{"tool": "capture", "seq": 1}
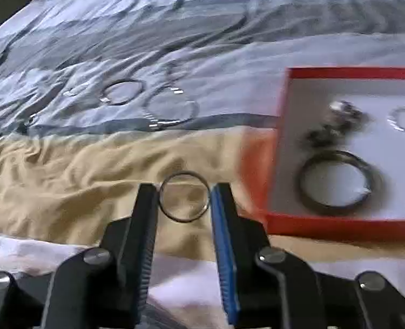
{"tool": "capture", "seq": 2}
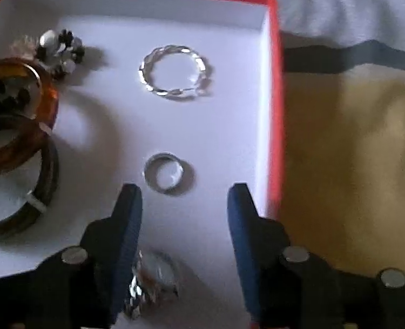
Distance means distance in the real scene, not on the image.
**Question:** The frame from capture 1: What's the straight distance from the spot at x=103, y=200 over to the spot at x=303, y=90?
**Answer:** 265 mm

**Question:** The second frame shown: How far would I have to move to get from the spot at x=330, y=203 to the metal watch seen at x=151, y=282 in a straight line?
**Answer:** 93 mm

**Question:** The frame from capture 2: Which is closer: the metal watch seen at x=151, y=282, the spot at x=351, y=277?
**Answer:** The spot at x=351, y=277

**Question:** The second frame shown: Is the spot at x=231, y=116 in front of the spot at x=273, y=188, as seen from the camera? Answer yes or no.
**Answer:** No

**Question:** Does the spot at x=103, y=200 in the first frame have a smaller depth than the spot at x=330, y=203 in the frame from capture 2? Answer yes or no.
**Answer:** No

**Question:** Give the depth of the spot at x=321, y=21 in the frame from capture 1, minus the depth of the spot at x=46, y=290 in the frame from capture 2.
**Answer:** 449 mm

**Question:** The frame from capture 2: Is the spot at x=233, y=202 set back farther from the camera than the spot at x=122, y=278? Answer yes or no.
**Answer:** Yes

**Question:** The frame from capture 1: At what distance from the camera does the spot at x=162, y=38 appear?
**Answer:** 590 mm

